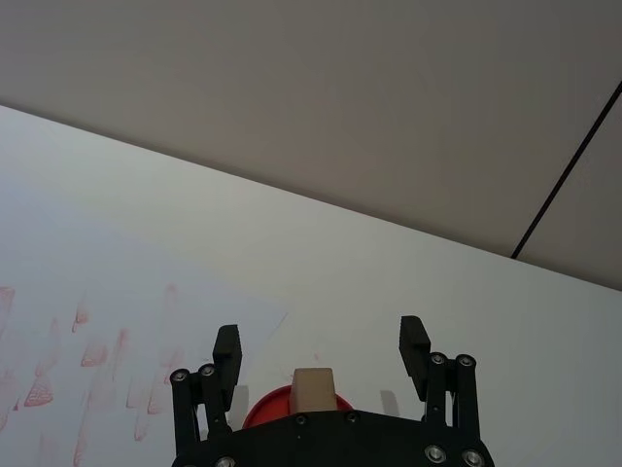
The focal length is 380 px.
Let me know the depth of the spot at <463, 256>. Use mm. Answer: That's 348mm.
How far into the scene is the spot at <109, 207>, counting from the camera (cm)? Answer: Close to 31cm.
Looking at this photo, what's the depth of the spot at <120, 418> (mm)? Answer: 195mm from the camera.
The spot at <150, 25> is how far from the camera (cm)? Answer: Looks like 35cm.
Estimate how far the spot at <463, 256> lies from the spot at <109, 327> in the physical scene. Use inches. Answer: The distance is about 11in.
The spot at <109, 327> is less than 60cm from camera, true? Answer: yes
